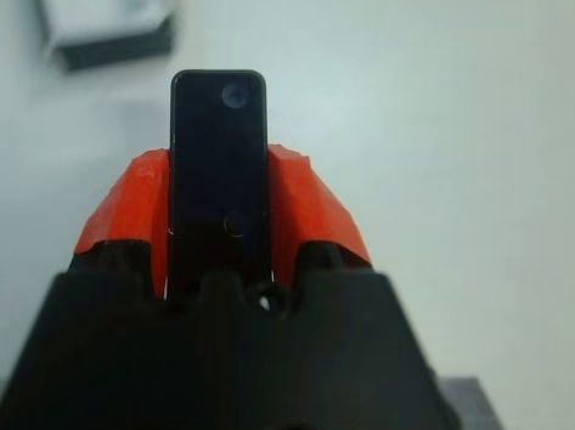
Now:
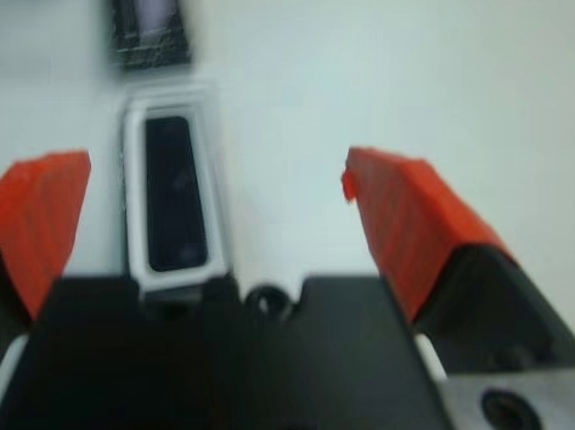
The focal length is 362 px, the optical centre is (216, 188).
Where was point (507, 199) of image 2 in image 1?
out of view
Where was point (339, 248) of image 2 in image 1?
[291, 18]
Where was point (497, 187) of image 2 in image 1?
out of view
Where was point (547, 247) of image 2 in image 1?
[490, 11]
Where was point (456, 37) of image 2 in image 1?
out of view
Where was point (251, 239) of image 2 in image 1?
[193, 13]
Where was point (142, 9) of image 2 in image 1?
out of view
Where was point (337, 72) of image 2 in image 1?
out of view
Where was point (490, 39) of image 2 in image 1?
out of view
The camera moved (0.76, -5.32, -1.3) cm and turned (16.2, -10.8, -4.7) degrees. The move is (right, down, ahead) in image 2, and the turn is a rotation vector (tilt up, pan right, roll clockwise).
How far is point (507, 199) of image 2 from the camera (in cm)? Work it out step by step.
Same point in image 1: out of view, so can't triangulate
Depth by eye ≈ 18.3 cm
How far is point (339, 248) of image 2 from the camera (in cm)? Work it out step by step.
Same point in image 1: (291, 18)
Lens distortion: small
Without the rotation = (291, 18) rotated by (-16.2, 10.8, 4.7) degrees = (366, 134)
Disparity in y = 134 - 248 = -114 px
Pixels from centre = 134 - 188 = -54 px
Depth = (focal length × move down - pixels from centre × move ahead) / disparity = (362 × (-5.32) - (-54) × (-1.3)) / (-114) = (-1925.84 - 70.2) / (-114) = -1996.04 / (-114) = 17.5 cm
